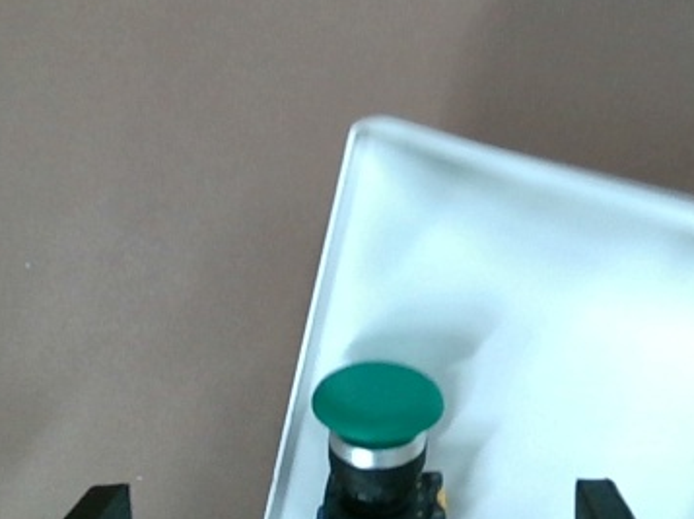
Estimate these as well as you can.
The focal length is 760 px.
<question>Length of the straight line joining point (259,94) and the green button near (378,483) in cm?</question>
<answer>15.8 cm.</answer>
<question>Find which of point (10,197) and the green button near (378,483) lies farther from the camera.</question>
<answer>Point (10,197).</answer>
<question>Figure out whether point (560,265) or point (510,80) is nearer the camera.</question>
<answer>Point (560,265).</answer>
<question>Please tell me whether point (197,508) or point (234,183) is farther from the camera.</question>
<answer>Point (197,508).</answer>
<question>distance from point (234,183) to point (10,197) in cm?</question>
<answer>9.3 cm.</answer>
